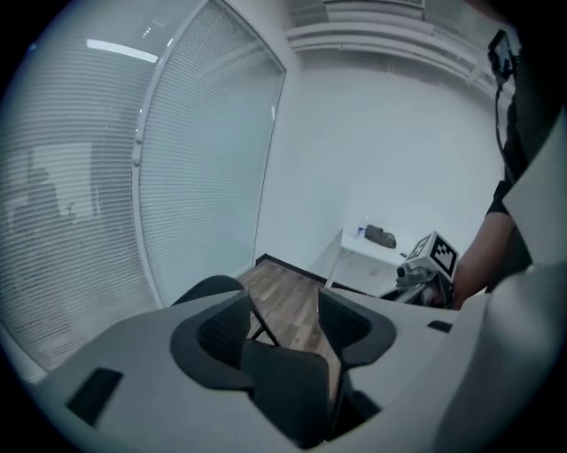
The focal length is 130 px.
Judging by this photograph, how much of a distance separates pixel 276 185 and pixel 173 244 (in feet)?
3.93

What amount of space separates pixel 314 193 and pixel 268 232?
2.541 ft

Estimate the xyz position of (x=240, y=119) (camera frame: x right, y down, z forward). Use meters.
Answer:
(-0.351, -0.857, 0.879)

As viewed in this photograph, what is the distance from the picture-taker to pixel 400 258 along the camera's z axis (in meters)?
0.87

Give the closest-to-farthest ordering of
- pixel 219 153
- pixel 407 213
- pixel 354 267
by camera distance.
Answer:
pixel 219 153, pixel 407 213, pixel 354 267

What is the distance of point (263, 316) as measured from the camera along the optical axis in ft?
3.45

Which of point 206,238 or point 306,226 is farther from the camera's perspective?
point 306,226

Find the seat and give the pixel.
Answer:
(285, 389)

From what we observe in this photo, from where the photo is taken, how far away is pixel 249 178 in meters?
1.21

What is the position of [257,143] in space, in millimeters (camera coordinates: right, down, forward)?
(-258, -785, 1153)

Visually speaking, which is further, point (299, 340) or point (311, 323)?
point (311, 323)

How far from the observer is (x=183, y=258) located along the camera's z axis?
2.628 feet

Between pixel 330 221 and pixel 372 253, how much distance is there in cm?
63.7

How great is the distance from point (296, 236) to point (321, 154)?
990 mm

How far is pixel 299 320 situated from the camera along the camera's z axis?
1061 mm

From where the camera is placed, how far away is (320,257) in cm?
158.4

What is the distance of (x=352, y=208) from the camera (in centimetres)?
131.5

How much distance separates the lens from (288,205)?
157.1 cm
